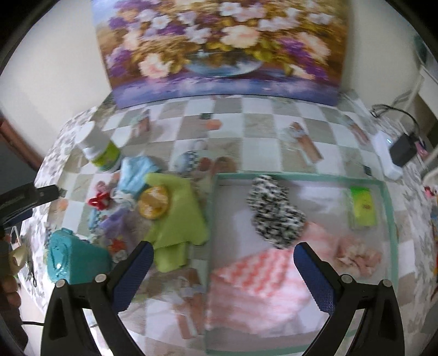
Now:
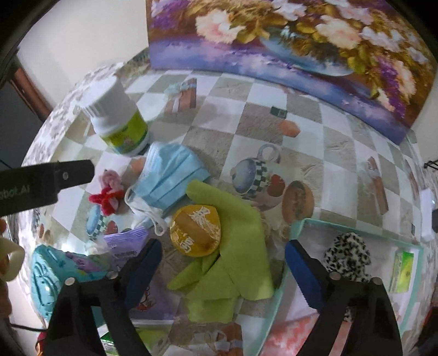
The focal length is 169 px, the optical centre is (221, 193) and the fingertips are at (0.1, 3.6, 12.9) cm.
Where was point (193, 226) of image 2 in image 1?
[151, 199]
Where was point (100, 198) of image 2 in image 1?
[95, 201]
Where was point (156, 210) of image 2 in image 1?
[129, 194]
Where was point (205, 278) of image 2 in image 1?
[162, 232]
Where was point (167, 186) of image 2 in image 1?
[134, 181]
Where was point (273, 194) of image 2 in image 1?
[203, 169]
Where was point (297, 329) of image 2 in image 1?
[240, 264]
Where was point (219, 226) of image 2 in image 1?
[166, 195]
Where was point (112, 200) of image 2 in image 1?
[103, 200]
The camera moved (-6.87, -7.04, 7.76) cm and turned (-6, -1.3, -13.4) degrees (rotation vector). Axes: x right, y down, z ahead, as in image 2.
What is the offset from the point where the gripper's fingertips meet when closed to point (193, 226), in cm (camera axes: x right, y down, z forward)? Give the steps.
Match in image 1: (151, 199)
Lens distortion: small
Without the rotation = (151, 199) rotated by (6, 1.3, 13.4) degrees = (158, 166)
Shift in y = 166 - 226 = -60 px
Pixels from centre = 166 - 193 = -27 px
Depth = (focal length * move down - pixels from centre * move ahead) / shift = (169 * (-7.04) - (-27) * 7.76) / (-60) = (-1189.76 - (-209.52)) / (-60) = -980.24 / (-60) = 16.3 cm
Right of the camera ~ -2.8 cm
Down from the camera ~ 3.3 cm
Offset = (right, down, depth) - fingertips = (-2.8, 3.3, 16.3) - (0.1, 3.6, 12.9) = (-2.9, -0.3, 3.4) cm
Between the fingers? no
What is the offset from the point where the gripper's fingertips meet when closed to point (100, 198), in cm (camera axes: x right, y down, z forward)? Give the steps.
Match in image 1: (95, 201)
Lens distortion: too large to triangulate
Depth ~ 16.3 cm
Right of the camera ~ -14.5 cm
Down from the camera ~ 0.6 cm
Offset = (right, down, depth) - fingertips = (-14.5, 0.6, 16.3) - (0.1, 3.6, 12.9) = (-14.6, -3.0, 3.4) cm
Between the fingers? no
